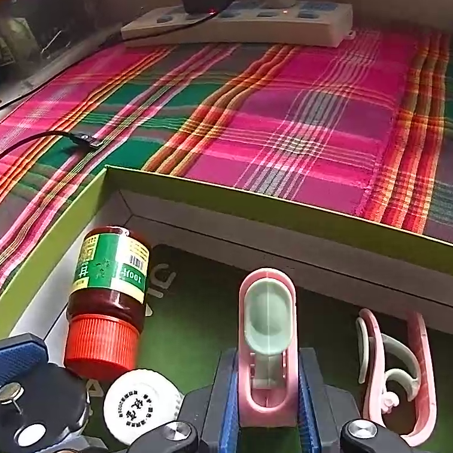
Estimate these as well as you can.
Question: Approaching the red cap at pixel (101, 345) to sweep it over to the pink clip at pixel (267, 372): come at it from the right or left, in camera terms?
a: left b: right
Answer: a

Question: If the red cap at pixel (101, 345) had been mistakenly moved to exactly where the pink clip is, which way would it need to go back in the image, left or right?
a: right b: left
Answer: b

